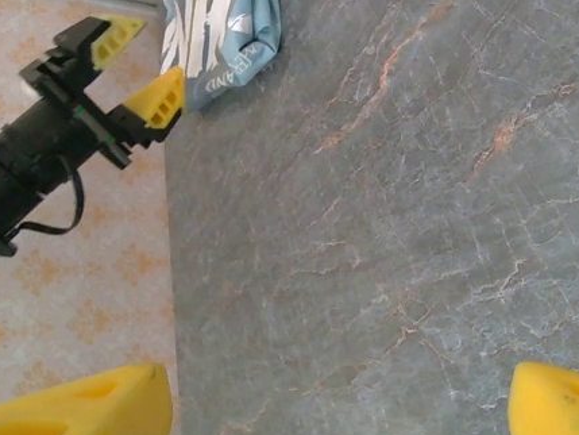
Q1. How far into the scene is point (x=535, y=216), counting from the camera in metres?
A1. I'd estimate 0.28 meters.

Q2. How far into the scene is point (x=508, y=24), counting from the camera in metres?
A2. I'd estimate 0.29 meters.

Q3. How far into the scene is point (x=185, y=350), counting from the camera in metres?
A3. I'd estimate 0.71 meters.

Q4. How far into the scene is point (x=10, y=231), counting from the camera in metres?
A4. I'd estimate 0.42 meters.

